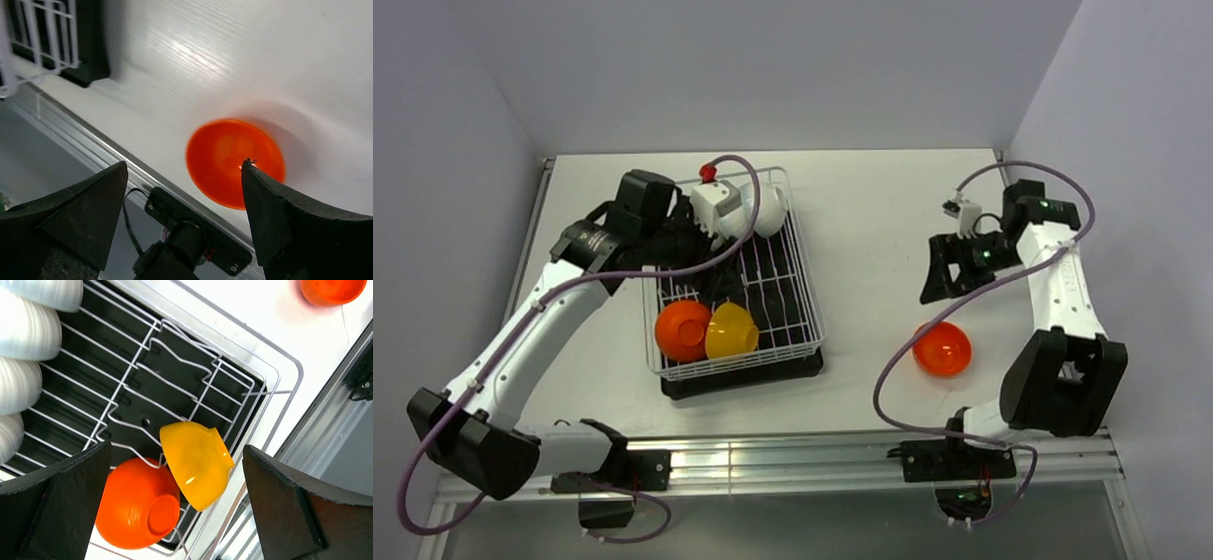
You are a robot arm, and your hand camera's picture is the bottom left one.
Depth-wise, along the approach, the yellow bowl at [195, 463] lies in front of the fingers by 37 millimeters.
The side offset from the fingertips to the yellow bowl at [195, 463] works out to 16 millimeters to the right.
